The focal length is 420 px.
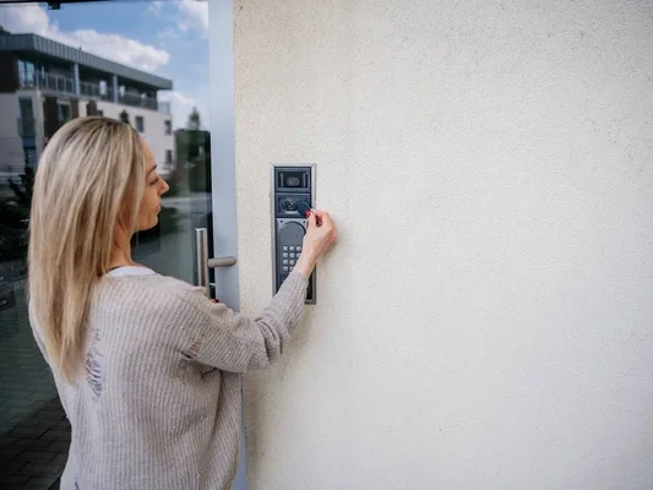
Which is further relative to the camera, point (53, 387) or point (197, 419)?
point (53, 387)

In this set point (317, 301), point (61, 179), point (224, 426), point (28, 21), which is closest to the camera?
point (61, 179)

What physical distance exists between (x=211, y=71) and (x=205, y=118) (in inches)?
6.2

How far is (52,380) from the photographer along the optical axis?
9.94ft

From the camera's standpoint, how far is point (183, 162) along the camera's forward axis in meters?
1.61

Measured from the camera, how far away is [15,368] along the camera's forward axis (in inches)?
113

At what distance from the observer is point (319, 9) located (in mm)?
1238

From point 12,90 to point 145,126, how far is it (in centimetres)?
108

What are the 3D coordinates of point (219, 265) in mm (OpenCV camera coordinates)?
(-347, 66, 1378)

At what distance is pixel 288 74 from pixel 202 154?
1.38 feet

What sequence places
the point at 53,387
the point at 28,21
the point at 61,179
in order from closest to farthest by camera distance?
the point at 61,179
the point at 28,21
the point at 53,387

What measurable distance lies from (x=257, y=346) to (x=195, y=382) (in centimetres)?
16

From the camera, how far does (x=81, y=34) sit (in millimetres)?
2386

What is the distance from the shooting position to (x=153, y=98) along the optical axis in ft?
6.80

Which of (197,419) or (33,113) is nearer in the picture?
(197,419)

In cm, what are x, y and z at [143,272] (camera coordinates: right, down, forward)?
(-40, 6, 94)

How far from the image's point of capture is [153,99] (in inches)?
81.4

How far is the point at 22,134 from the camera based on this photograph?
2370 millimetres

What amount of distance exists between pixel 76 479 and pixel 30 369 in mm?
2463

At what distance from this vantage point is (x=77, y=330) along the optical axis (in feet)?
2.94

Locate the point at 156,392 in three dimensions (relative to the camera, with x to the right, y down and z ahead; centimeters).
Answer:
(-36, 31, 90)

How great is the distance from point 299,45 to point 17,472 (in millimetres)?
2800

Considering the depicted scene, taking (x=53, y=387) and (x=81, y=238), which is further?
(x=53, y=387)
